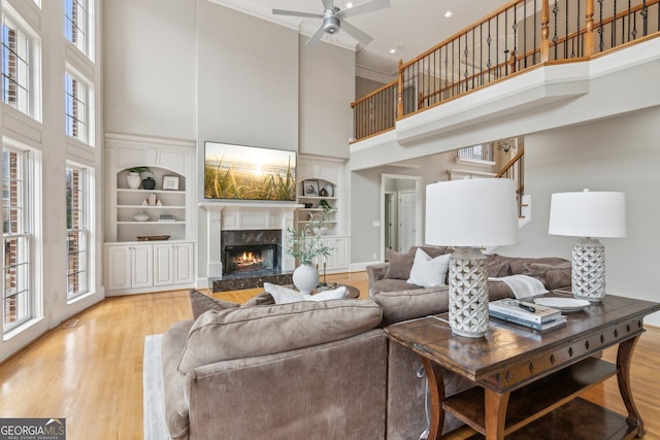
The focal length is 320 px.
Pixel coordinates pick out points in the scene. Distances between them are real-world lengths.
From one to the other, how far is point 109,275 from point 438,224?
5465 millimetres

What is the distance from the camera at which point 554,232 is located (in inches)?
81.4

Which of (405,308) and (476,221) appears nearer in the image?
(476,221)

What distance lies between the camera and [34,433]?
1.95m

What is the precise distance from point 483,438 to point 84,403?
2599mm

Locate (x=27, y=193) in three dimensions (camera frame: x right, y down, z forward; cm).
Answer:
(-318, -28, 334)

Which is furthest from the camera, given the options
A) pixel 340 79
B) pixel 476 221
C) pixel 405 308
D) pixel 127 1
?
pixel 340 79

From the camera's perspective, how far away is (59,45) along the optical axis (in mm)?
3754

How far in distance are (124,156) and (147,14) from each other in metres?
2.38

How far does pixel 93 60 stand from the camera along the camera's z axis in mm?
4629

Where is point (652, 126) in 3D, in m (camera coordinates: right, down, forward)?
(3.80, -1.11, 3.74)

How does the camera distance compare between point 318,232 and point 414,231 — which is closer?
point 318,232

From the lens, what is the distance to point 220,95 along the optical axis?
578 centimetres

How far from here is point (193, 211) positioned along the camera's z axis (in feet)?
18.9

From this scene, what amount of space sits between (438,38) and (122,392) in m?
8.23

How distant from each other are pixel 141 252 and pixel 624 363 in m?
5.91

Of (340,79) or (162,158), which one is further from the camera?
(340,79)

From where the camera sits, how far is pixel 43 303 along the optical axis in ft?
11.5

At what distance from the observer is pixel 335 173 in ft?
24.6

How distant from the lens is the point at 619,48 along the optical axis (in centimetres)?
312

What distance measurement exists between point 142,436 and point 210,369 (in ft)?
3.78

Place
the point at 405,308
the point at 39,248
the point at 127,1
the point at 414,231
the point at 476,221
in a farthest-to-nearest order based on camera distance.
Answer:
1. the point at 414,231
2. the point at 127,1
3. the point at 39,248
4. the point at 405,308
5. the point at 476,221

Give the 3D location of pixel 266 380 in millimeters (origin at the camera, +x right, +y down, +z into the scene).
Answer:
(-261, 663, 1308)
